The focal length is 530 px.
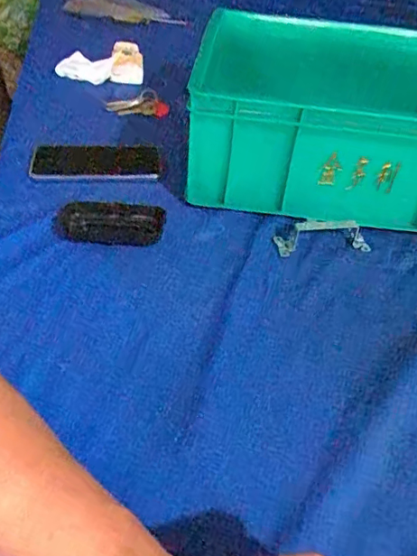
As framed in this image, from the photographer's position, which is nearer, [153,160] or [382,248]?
[382,248]

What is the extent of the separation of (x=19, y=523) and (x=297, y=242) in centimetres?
40.4

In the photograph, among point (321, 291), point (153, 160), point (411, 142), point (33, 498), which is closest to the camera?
point (33, 498)

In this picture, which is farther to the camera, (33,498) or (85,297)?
(85,297)

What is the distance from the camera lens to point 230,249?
2.010ft

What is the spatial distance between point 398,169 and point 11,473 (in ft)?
1.532

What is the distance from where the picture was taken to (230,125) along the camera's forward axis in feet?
1.891

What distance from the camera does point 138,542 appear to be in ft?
0.991

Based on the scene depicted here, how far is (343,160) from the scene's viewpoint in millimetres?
577

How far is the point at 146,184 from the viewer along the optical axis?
2.113 ft

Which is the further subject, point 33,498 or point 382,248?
point 382,248

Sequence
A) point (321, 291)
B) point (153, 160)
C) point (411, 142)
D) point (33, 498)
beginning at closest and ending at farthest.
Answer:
point (33, 498) < point (411, 142) < point (321, 291) < point (153, 160)

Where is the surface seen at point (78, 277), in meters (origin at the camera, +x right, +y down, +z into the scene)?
(-0.150, -0.001, 0.607)

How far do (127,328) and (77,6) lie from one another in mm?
852

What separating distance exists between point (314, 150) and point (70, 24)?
0.816m

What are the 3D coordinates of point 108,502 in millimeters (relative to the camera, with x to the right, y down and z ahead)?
(-60, 134, 321)

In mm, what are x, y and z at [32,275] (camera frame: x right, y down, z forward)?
(-205, -3, 615)

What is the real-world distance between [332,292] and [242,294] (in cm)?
10.1

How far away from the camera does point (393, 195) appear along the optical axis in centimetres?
59.6

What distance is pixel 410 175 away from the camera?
57.4 centimetres

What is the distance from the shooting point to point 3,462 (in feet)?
1.071

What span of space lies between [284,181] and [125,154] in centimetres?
27.5

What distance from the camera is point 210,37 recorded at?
1.020 metres
